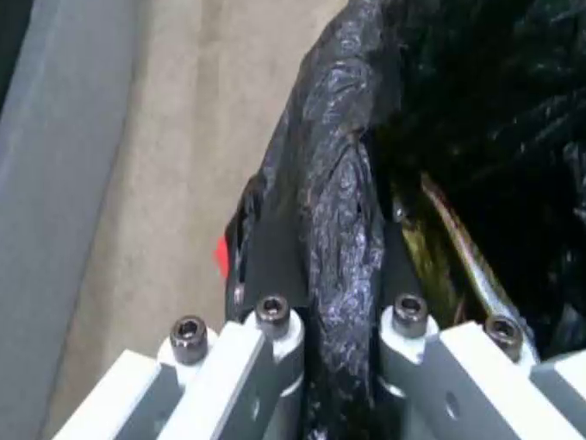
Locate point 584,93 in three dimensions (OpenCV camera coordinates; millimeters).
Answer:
(123, -40, 179)

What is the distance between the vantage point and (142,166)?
638mm

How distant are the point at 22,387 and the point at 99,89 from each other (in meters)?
0.327

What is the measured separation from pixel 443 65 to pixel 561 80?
0.059 meters

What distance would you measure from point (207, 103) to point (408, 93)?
543 millimetres

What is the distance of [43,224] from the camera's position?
503 millimetres

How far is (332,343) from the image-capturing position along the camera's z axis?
9.7cm

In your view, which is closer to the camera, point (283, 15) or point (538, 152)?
point (538, 152)

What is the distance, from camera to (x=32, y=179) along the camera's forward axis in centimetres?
48.5

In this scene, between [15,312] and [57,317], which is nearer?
[15,312]

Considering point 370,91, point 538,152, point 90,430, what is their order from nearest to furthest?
point 90,430, point 370,91, point 538,152

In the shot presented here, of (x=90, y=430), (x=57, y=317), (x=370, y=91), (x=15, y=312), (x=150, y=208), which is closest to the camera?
(x=90, y=430)

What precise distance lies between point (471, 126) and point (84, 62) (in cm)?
56.8

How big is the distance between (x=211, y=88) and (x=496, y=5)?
56.3cm

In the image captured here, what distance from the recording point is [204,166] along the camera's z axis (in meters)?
0.611

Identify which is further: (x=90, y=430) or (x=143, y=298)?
(x=143, y=298)

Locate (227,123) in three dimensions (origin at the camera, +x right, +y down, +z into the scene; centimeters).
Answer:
(-9.9, -10.9, 63.3)

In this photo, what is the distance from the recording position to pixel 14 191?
459 mm

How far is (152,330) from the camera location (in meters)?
0.526

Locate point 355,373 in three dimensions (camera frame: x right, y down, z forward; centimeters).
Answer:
(1.4, 2.5, 9.5)

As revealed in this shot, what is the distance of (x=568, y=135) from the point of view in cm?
18.8

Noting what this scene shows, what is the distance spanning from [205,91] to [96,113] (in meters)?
0.165

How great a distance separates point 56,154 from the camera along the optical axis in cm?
52.5
